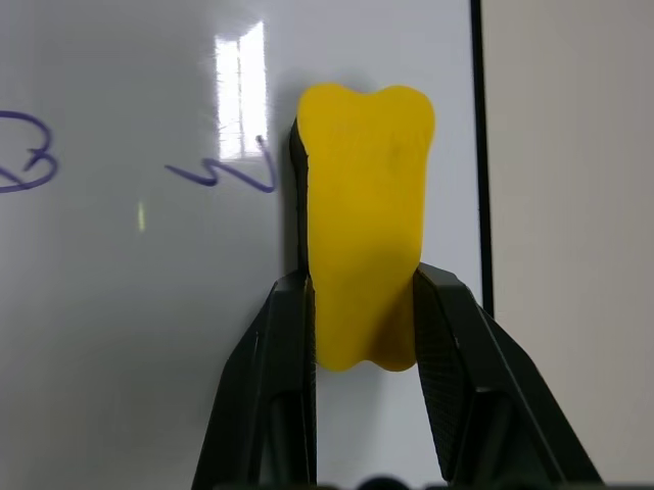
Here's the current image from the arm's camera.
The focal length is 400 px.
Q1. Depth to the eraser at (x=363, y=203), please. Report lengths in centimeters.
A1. Looks like 9.2 centimeters.

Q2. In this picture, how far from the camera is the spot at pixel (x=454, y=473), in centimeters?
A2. The depth is 7.0 centimeters.

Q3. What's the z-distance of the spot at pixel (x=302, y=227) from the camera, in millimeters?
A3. The spot at pixel (x=302, y=227) sits about 97 millimeters away.

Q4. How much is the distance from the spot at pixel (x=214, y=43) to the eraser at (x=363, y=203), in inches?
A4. Straight line: 2.2 inches.

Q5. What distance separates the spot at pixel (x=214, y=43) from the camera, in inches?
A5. Roughly 4.0 inches from the viewpoint.

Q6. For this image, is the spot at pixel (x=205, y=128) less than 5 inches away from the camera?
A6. yes

